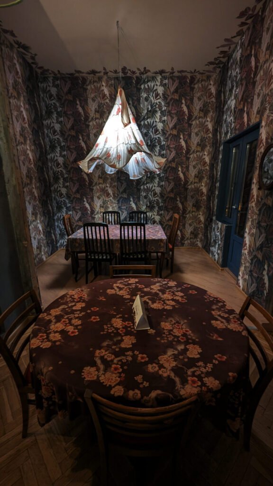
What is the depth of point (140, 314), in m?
1.021
